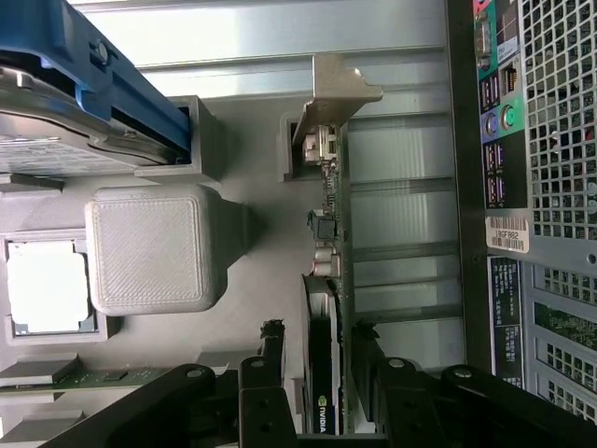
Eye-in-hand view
Where along the depth axis is the gpu at <328, 234>, counting from the camera?
A. 7.5 centimeters B. 15.0 centimeters
B.
Where along the depth axis is the surface at <65, 185>, counting from the camera?
A. 40.9 centimeters B. 21.7 centimeters
B.
Where along the depth axis is the surface at <256, 32>, counting from the camera?
A. 22.0 centimeters B. 39.4 centimeters
A.
Where along the depth axis is the surface at <475, 48>, counting from the camera?
A. 41.2 centimeters B. 85.4 centimeters C. 19.8 centimeters
C.
Where along the depth axis is the surface at <310, 385>, counting from the camera?
A. 29.2 centimeters B. 14.9 centimeters
B.
Where along the depth axis is the surface at <591, 247>, counting from the camera?
A. 13.7 centimeters B. 25.3 centimeters
A.
